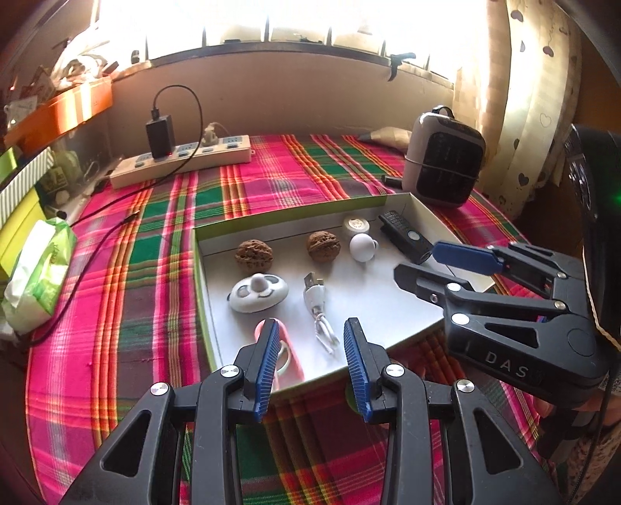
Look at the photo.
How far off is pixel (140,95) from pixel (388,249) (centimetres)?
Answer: It comes to 58.8 cm.
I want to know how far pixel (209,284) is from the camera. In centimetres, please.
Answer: Approximately 19.0 cm.
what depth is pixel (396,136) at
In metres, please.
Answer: Roughly 0.441 m.
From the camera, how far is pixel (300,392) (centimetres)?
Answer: Somewhere near 13.1 cm.
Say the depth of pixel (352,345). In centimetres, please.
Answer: Close to 9.7 cm.
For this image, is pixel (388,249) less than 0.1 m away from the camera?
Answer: No
